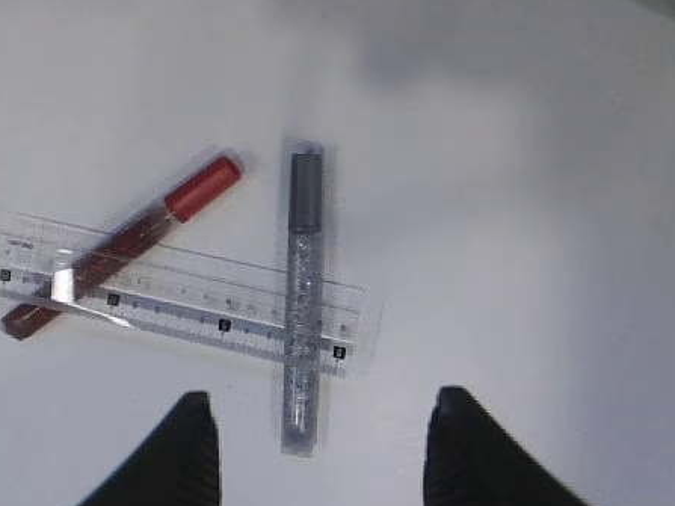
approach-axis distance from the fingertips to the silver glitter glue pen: 7 inches
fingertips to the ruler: 8 inches
